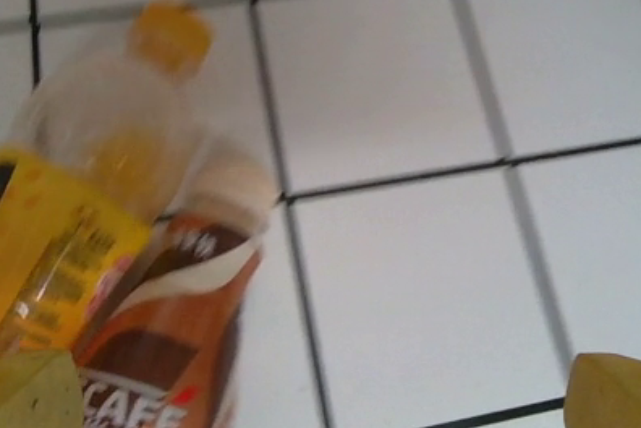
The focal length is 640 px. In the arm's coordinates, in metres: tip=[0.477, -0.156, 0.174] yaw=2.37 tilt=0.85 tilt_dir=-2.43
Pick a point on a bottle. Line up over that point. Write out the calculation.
Bottle: pixel (63, 203)
Going straight down, the gripper lands at: (280, 399)
Error right in the picture ≈ -0.072 m
Error up in the picture ≈ 0.057 m
Picture right, in the arm's axes = (cos(yaw), sin(yaw)) = (cos(2.37), sin(2.37)) = (-0.717, 0.697)
Picture up, in the arm's axes = (-sin(yaw), cos(yaw)) = (-0.697, -0.717)
Move = error right × picture right + error up × picture up = -0.072 × (-0.717, 0.697) + 0.057 × (-0.697, -0.717) = (0.012, -0.091) m
Target = tip + move = (0.477, -0.156) + (0.012, -0.091) = (0.489, -0.247) m
Distance to move = √(0.012² + (-0.091)²) = 0.092 m
Already lined up (within 0.02 m)? 0.092 ≥ 0.02, so no
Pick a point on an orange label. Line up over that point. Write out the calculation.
Orange label: pixel (38, 243)
Going straight down, the gripper lands at: (280, 399)
Error right in the picture ≈ -0.079 m
Error up in the picture ≈ 0.044 m
Picture right, in the arm's axes = (cos(yaw), sin(yaw)) = (cos(2.37), sin(2.37)) = (-0.717, 0.697)
Picture up, in the arm's axes = (-sin(yaw), cos(yaw)) = (-0.697, -0.717)
Move = error right × picture right + error up × picture up = -0.079 × (-0.717, 0.697) + 0.044 × (-0.697, -0.717) = (0.026, -0.087) m
Target = tip + move = (0.477, -0.156) + (0.026, -0.087) = (0.503, -0.243) m
Distance to move = √(0.026² + (-0.087)²) = 0.091 m
Already lined up (within 0.02 m)? 0.091 ≥ 0.02, so no
